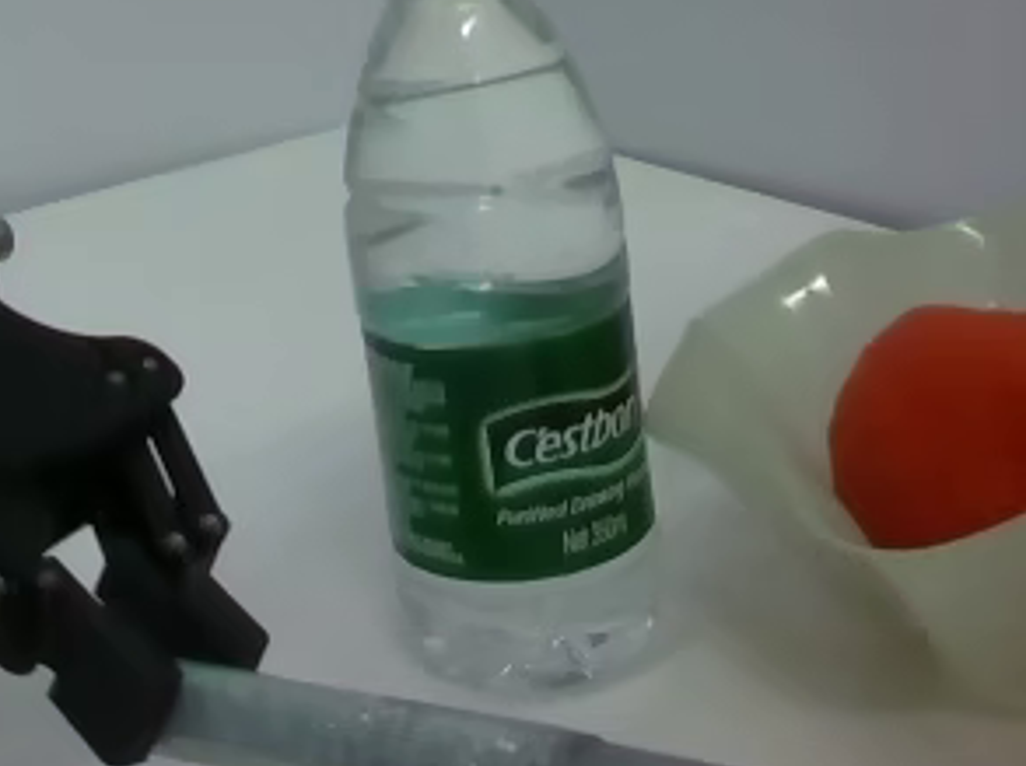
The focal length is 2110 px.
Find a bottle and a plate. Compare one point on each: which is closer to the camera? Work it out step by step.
Bottle: at (498, 334), depth ≈ 43.6 cm
Plate: at (782, 369), depth ≈ 51.3 cm
Depths: 43.6 < 51.3
Answer: bottle
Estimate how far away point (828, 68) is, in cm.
74.9
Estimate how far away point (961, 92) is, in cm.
69.6
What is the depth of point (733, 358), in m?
0.50
